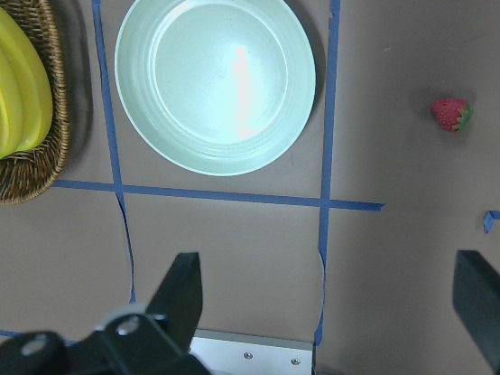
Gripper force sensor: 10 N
My fingers vs the plate at pixel (216, 69): how far apart, left to right? Tell me briefly. My estimate is 0.096 m to the left.
What's the approach distance from the fingertips to the plate at pixel (216, 69)? Tell me briefly. Estimated 0.274 m.
move needed by the fingertips to reach the lone strawberry at pixel (449, 112), gripper frame
Reply in plain English. 0.122 m to the right, 0.033 m up and 0.235 m forward, relative to the hand.
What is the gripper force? 10 N
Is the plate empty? Yes, it's empty.
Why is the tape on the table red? It's blue, not red.
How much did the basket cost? Can't tell from a photo.
